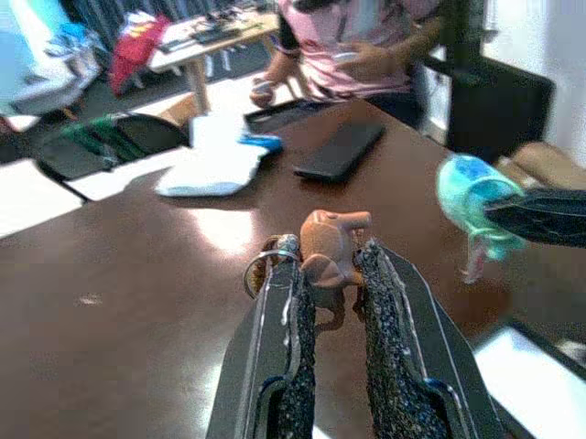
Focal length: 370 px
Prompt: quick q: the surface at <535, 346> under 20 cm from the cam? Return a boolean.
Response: False

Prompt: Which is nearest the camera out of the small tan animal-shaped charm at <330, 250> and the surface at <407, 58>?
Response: The small tan animal-shaped charm at <330, 250>.

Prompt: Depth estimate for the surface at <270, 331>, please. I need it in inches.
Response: Around 2.9 in.

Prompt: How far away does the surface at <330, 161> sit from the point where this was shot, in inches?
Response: Around 20.7 in.

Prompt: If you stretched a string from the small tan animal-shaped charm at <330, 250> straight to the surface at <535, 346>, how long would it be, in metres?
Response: Around 0.247 m.

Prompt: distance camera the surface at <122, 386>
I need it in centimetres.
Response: Around 33.4 cm.

